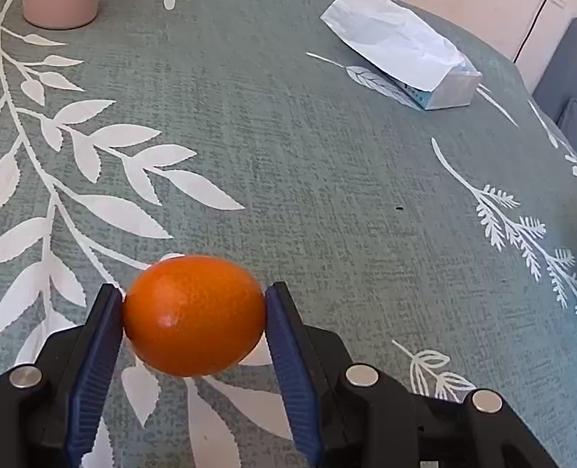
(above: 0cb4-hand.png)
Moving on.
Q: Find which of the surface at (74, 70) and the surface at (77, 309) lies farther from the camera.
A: the surface at (74, 70)
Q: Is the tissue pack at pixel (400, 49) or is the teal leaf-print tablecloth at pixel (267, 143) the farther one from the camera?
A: the tissue pack
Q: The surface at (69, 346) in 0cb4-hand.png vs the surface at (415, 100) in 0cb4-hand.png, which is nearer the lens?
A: the surface at (69, 346) in 0cb4-hand.png
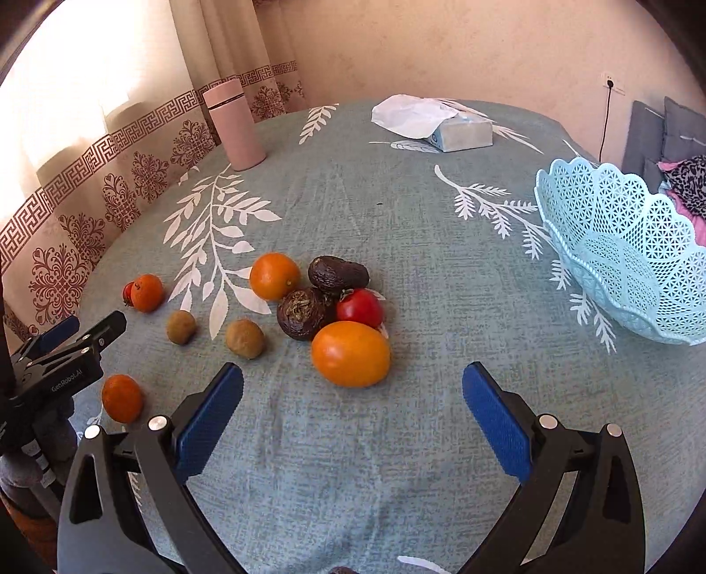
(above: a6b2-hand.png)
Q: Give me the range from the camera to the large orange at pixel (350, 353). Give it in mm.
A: 136 mm
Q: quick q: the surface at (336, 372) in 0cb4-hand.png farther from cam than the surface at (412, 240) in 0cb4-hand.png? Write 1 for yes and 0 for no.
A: 0
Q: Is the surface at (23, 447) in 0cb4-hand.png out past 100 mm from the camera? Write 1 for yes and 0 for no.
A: 0
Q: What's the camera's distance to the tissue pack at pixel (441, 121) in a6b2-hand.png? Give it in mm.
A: 281 mm
